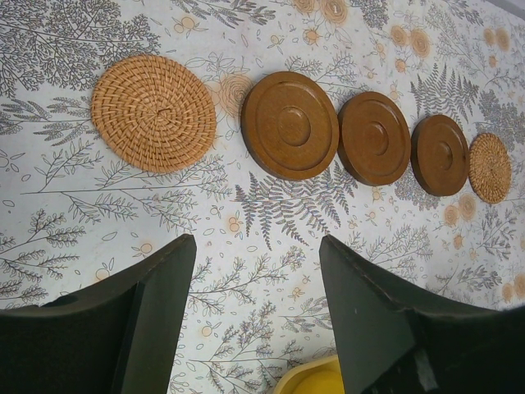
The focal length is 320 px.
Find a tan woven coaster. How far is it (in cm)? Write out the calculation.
Location: (152, 108)
Edge pixels: (110, 69), (199, 159)
Apparent size = √((199 − 110)² + (159 − 69)²) = 127 px
Real size ≈ 9.8 cm
Depth = focal length × real size ÷ apparent size = 320 × 9.8 ÷ 127 = 24.7 cm
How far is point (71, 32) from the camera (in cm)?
24.2
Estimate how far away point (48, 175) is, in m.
0.230
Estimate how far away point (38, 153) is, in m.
0.229
